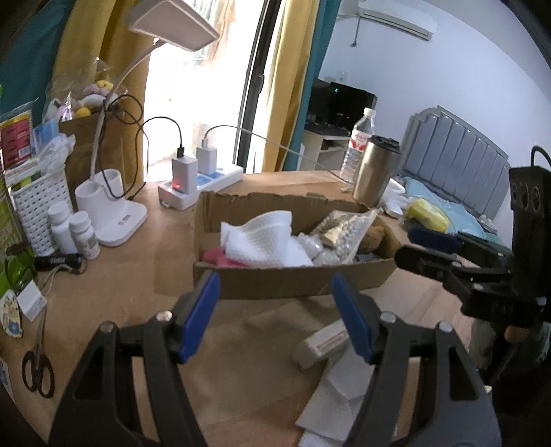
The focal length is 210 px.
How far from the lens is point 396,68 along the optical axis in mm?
1434

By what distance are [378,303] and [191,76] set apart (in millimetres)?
1729

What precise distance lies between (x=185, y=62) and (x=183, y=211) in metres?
1.503

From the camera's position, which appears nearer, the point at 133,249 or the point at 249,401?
the point at 249,401

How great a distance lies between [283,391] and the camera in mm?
148

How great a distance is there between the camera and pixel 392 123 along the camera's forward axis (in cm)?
175.0

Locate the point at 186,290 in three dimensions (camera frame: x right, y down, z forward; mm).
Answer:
(-100, 78, 219)

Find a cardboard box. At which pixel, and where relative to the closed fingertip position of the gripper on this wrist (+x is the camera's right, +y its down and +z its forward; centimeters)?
[289,280], offset (1.6, 2.4, 7.7)

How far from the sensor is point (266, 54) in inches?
36.57

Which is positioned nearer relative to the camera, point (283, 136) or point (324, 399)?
point (324, 399)

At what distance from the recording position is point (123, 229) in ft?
0.825

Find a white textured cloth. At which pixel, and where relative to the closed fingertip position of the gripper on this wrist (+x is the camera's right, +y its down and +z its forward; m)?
(265, 237), offset (-0.009, -0.019, 0.085)

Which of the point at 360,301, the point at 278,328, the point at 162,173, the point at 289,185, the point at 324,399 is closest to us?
the point at 360,301

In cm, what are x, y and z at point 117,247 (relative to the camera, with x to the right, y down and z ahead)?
(-21.9, 3.5, 23.6)

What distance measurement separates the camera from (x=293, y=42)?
28.40 inches

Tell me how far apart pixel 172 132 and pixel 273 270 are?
198.2 centimetres

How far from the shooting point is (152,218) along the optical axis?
0.306 m

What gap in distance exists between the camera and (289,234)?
9.41 inches

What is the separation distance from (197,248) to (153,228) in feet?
0.409

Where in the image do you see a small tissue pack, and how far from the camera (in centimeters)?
(322, 346), 15.0 centimeters
